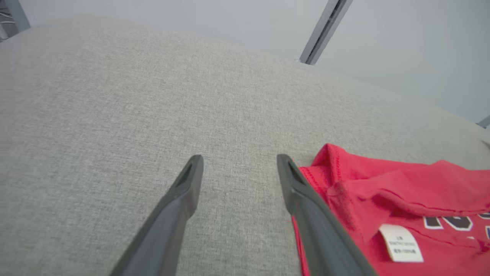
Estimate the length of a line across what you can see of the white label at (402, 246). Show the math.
Real span ≈ 2.7 cm
Endpoints: (393, 225), (408, 261)
Apparent span = √((408 − 393)² + (261 − 225)²) = 39 px
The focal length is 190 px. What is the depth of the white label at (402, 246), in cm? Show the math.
Depth = focal length × real span / apparent span = 190 × 2.7 / 39 = 13.2 cm
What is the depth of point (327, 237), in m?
0.06
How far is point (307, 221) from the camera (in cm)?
6.9
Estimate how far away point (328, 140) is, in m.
0.21
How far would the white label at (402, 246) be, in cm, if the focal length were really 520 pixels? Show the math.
Depth = focal length × real span / apparent span = 520 × 2.7 / 39 = 36.0 cm
